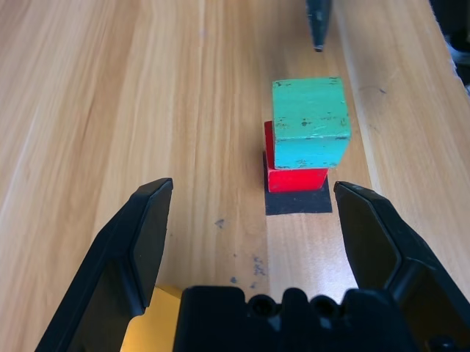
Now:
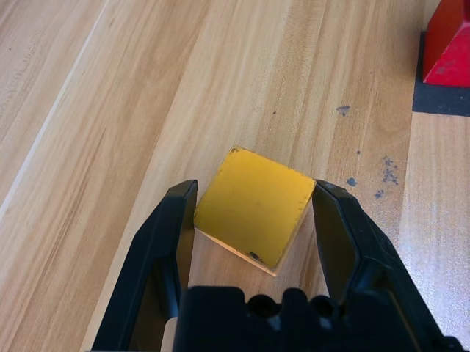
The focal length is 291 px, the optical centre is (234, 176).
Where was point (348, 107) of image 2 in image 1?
[223, 220]
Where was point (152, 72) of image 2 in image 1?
[69, 216]
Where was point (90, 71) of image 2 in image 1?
[13, 224]
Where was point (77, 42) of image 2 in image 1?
out of view
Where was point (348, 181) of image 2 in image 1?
[231, 280]
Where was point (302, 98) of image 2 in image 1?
[190, 219]
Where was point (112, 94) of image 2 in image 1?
[37, 242]
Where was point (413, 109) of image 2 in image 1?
[266, 214]
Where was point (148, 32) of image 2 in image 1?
[60, 180]
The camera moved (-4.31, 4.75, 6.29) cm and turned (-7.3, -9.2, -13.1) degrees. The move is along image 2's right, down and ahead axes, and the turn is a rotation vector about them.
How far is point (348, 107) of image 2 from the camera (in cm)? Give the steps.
Same point in image 1: (223, 220)
Lens distortion: small
Corrected for the turn = (223, 220) rotated by (7.3, 9.2, 13.1) degrees = (264, 185)
Shift in x = 264 - 348 = -84 px
Pixels from centre = 264 - 234 = 30 px
Depth = (focal length * move right - pixels from centre * move ahead) / shift = (291 * (-4.31) - 30 * 6.29) / (-84) = (-1254.21 - 188.7) / (-84) = -1442.91 / (-84) = 17.2 cm
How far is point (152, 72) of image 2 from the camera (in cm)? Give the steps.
Same point in image 1: (69, 216)
Lens distortion: small
Corrected for the turn = (69, 216) rotated by (7.3, 9.2, 13.1) degrees = (126, 147)
Shift in y = 147 - 72 = 75 px
Pixels from centre = 147 - 176 = -29 px
Depth = (focal length * move down - pixels from centre * move ahead) / shift = (291 * 4.75 - (-29) * 6.29) / 75 = (1382.25 - (-182.41)) / 75 = 1564.66 / 75 = 20.9 cm
